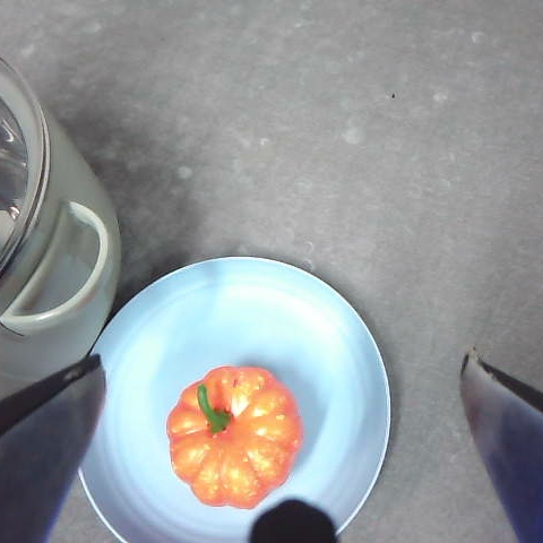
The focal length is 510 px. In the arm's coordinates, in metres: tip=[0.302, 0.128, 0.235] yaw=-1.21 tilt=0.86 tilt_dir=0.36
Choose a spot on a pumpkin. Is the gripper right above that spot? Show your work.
Pumpkin: pixel (234, 436)
Where the gripper would land: (280, 459)
Offset right in the picture ≈ -0.025 m
Offset up in the picture ≈ 0.012 m
Picture right, in the arm's axes = (cos(yaw), sin(yaw)) = (cos(-1.21), sin(-1.21)) = (0.353, -0.936)
Picture up, in the arm's axes = (-sin(yaw), cos(yaw)) = (0.936, 0.353)
Move = offset right × picture right + offset up × picture up = -0.025 × (0.353, -0.936) + 0.012 × (0.936, 0.353) = (0.002, 0.028) m
Target = tip + move = (0.302, 0.128) + (0.002, 0.028) = (0.304, 0.156) m
Distance to move = √(0.002² + 0.028²) = 0.028 m
Lined up (within 0.02 m)? 0.028 ≥ 0.02, so no
